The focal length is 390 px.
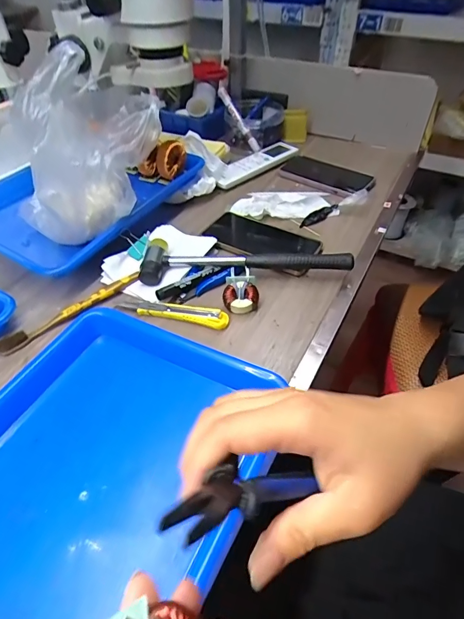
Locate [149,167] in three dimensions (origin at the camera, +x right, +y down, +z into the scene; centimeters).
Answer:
(-13.0, -22.3, 61.1)

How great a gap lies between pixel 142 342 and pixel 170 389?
0.215 feet

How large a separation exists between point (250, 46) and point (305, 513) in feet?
2.826

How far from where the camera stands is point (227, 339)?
44.3cm

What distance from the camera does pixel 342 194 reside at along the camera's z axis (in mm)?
636

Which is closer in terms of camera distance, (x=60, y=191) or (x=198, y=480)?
(x=198, y=480)

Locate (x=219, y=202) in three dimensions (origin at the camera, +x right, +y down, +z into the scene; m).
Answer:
(-0.022, -0.184, 0.674)

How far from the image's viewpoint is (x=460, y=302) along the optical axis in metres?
0.598

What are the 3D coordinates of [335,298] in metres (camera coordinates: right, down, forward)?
(0.132, -0.013, 0.495)

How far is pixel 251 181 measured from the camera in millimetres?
675

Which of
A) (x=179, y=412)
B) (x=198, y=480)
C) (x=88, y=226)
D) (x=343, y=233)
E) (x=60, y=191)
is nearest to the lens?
(x=198, y=480)

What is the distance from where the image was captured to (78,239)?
1.661 ft

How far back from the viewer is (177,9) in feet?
1.962

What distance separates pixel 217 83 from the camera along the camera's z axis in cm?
81.0

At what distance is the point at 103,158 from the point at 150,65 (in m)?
0.219

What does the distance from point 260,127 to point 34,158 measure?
447mm

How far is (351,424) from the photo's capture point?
179mm

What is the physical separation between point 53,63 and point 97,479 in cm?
42.2

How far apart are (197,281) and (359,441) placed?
1.156 ft

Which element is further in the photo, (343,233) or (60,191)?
(343,233)

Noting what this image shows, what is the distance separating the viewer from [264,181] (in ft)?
2.243

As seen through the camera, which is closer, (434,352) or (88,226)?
(88,226)

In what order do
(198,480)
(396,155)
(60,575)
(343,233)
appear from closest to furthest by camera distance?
(198,480) → (60,575) → (343,233) → (396,155)
